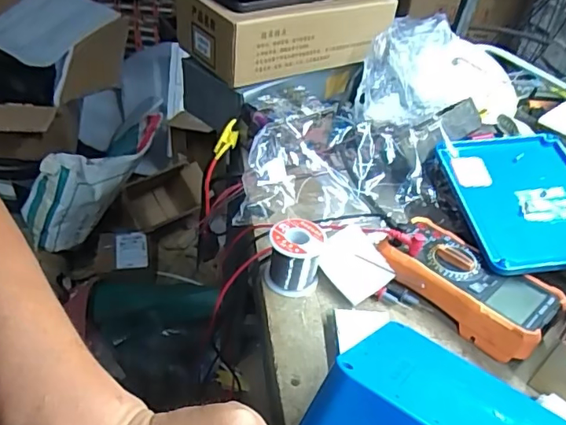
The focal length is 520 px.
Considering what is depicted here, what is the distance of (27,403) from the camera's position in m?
0.242

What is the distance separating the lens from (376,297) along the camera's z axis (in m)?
0.508

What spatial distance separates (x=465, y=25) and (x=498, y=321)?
55.6 cm

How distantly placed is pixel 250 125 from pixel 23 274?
1.313 feet

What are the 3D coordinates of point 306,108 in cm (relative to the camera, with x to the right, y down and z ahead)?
(2.9, -11.9, 66.4)

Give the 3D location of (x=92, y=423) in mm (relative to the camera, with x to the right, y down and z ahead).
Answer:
(-93, 103, 240)

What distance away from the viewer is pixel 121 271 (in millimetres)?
1335

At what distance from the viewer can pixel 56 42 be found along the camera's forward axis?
1426 millimetres

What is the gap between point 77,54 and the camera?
1462 millimetres

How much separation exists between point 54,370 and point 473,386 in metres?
0.261

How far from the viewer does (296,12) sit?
2.206 feet

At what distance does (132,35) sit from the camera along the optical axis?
2112 millimetres

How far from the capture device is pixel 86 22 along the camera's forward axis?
1.438 meters

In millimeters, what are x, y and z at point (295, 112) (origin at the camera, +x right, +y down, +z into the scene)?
(15, -113, 655)

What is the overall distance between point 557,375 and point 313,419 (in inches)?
9.80

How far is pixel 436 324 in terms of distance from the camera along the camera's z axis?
0.494 metres

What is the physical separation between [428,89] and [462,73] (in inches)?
3.68

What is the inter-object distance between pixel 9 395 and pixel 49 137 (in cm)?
116.1
